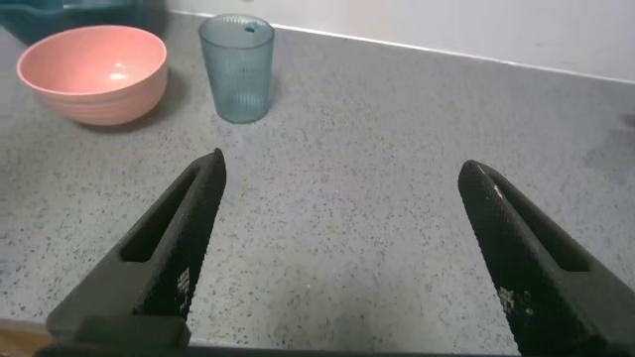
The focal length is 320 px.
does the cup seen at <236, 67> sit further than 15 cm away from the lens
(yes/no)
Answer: Yes
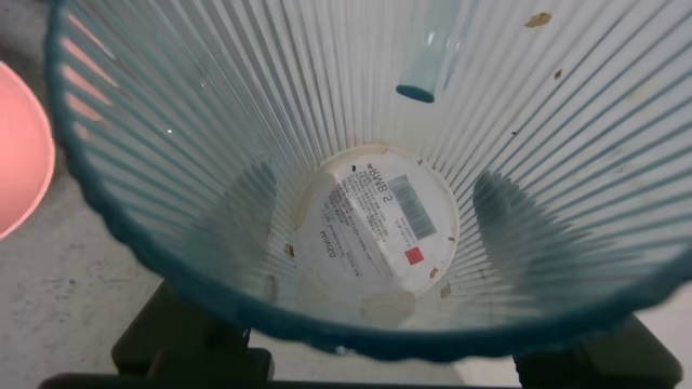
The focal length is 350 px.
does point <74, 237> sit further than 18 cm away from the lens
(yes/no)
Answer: Yes
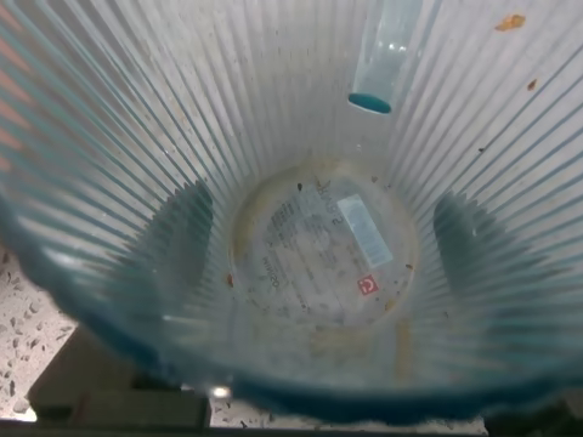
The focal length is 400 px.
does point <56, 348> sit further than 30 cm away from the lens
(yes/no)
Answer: No
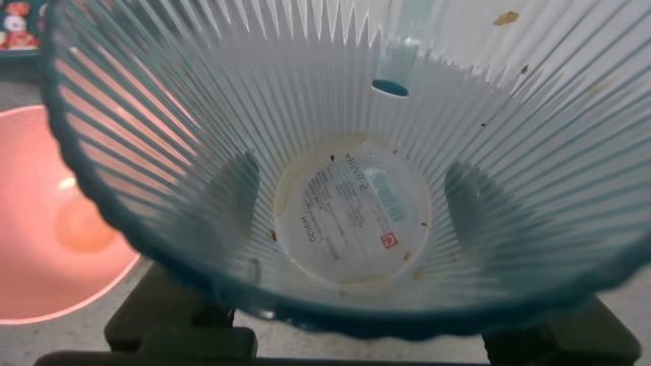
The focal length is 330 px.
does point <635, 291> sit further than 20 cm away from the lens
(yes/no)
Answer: Yes
